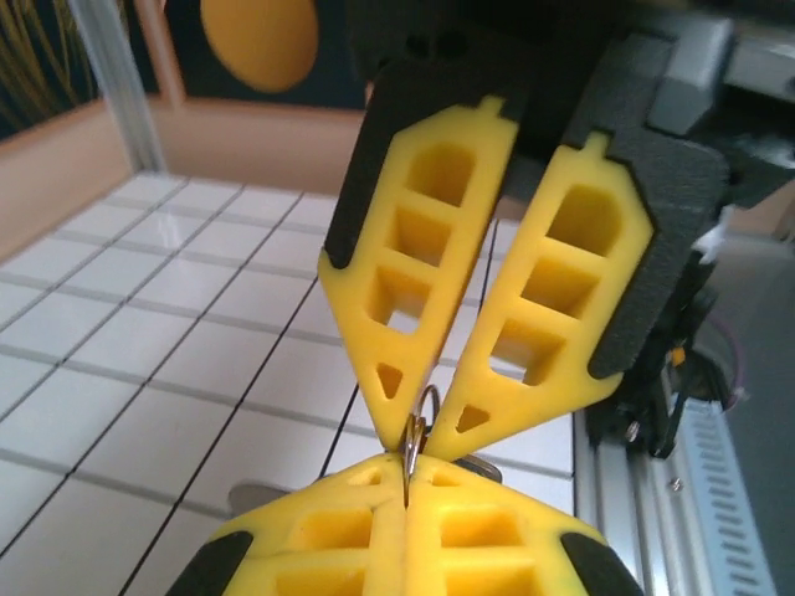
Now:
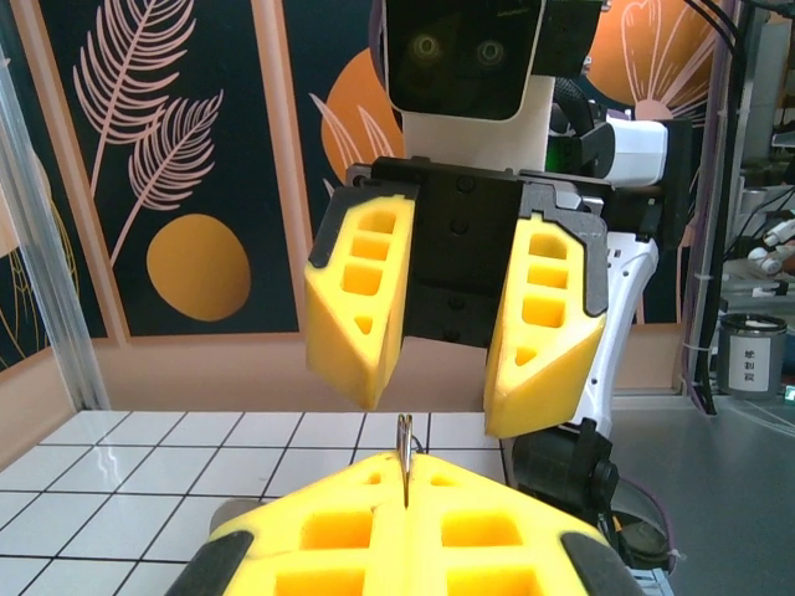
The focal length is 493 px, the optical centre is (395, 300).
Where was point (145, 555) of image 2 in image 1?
[207, 313]
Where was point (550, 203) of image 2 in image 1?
moved
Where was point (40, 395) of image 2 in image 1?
[98, 150]
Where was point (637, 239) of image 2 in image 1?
out of view
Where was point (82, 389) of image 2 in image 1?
[139, 149]
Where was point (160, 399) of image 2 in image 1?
[217, 171]
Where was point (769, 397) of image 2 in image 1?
out of view
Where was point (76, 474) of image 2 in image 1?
[138, 235]
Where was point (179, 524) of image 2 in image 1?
[238, 291]
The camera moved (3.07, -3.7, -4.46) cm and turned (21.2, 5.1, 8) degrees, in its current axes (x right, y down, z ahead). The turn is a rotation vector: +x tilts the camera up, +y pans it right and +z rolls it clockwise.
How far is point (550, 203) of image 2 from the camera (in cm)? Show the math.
Same point in image 1: it moved, so can't triangulate
Depth: about 15.3 cm
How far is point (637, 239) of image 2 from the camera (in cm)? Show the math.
Same point in image 1: out of view, so can't triangulate
Depth: about 47.2 cm
